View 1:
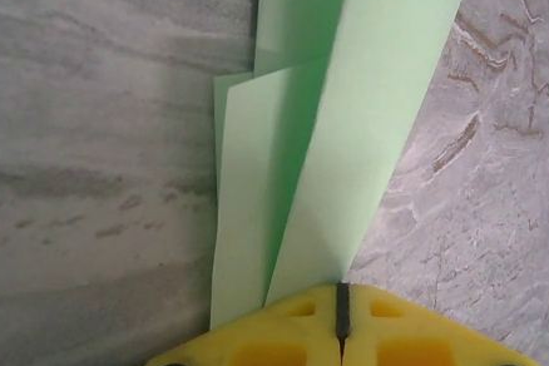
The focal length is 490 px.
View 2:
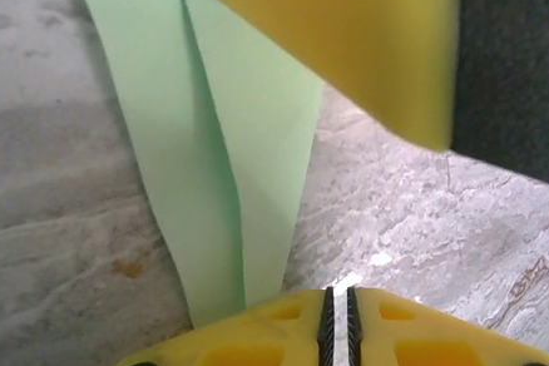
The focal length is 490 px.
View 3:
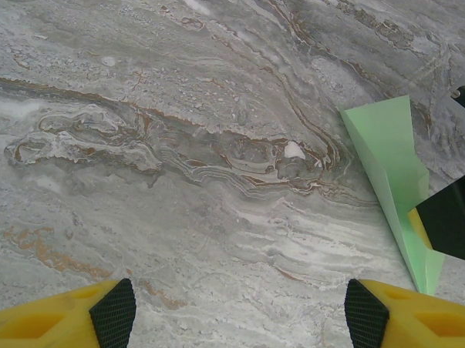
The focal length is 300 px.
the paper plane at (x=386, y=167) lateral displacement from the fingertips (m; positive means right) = +0.148
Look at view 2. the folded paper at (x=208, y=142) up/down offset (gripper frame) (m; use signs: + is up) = +0.038
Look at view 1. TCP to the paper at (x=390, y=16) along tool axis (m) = 0.020
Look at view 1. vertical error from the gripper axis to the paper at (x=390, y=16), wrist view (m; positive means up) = +0.052
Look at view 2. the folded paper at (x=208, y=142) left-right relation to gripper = left
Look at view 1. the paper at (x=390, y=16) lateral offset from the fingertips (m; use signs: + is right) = +0.009
